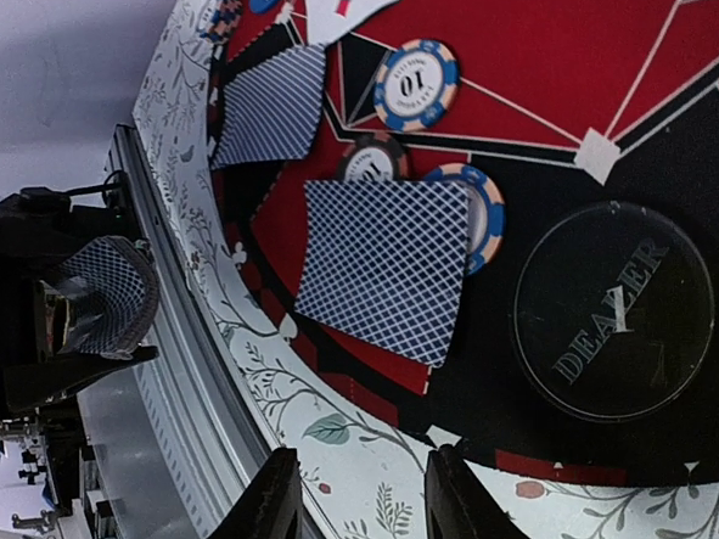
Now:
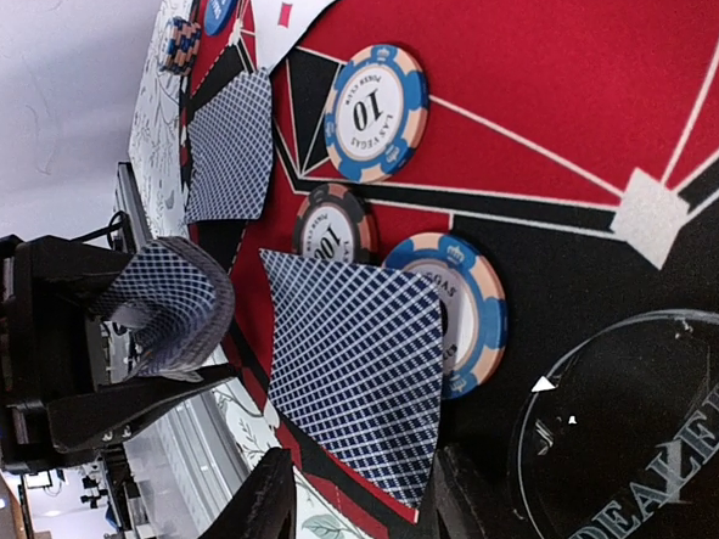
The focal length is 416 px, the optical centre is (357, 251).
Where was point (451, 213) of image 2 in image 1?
[470, 153]
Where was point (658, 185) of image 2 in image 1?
[603, 137]
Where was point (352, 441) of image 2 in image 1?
[382, 324]
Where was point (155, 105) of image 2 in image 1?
[174, 70]
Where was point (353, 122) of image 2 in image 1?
[400, 90]
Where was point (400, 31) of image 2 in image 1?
[443, 32]
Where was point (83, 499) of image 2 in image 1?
[21, 474]
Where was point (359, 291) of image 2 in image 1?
[402, 202]
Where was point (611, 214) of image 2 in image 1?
[574, 153]
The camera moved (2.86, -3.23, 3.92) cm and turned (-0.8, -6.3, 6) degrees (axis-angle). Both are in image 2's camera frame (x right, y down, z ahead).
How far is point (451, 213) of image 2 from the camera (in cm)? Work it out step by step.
Match in image 1: (470, 153)
Lens distortion: small
Corrected for the turn = (470, 153) rotated by (0.8, 6.3, -6) degrees = (509, 129)
Parallax in y = 129 - 213 = -84 px
Pixels from centre = 129 - 251 = -122 px
Depth = (focal length * move down - pixels from centre * move ahead) / parallax = (416 * (-3.23) - (-122) * 3.92) / (-84) = (-1343.68 - (-478.24)) / (-84) = -865.44 / (-84) = 10.3 cm
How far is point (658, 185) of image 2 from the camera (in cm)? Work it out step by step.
Match in image 1: (603, 137)
Lens distortion: too large to triangulate
Estimated depth: about 5.8 cm
